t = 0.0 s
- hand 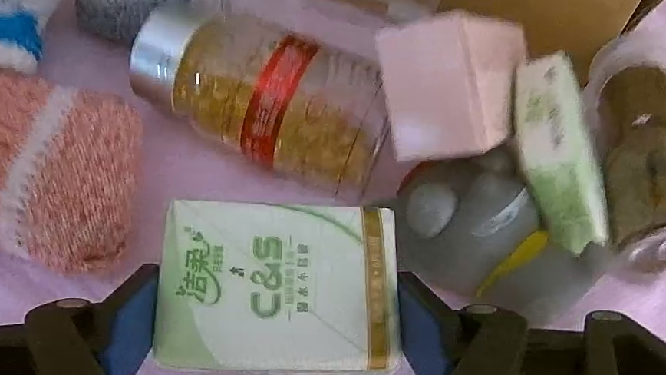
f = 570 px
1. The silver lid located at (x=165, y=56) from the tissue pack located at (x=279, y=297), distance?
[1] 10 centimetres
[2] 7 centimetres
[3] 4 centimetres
1
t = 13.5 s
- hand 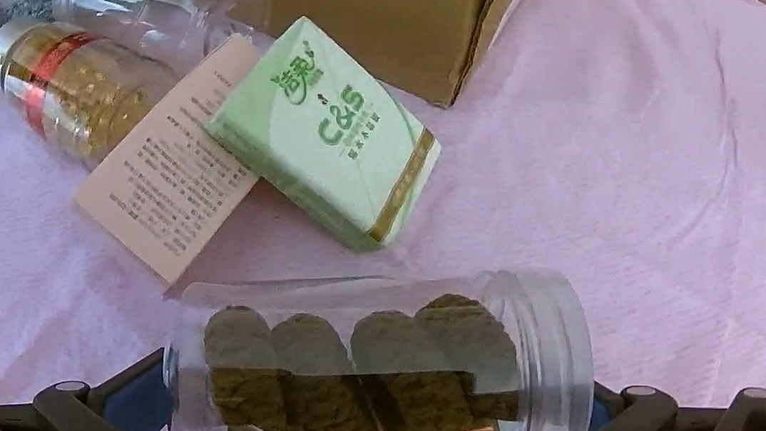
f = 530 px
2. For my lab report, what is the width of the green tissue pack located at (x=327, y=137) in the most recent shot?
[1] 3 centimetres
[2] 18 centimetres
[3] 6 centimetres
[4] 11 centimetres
3
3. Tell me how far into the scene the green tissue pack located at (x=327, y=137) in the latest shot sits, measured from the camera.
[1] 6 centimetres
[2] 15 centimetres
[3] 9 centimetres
2
